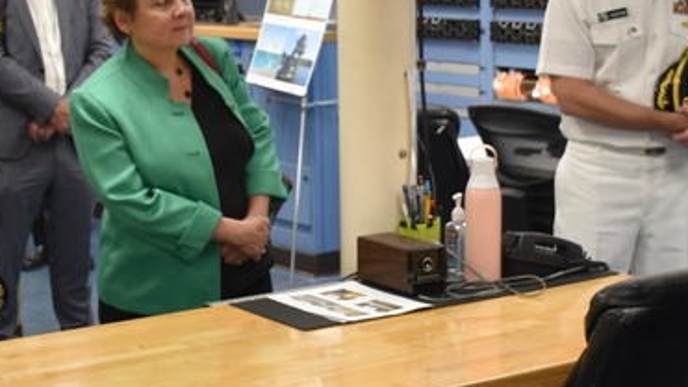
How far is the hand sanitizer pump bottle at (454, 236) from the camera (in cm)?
367.2
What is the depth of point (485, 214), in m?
3.623
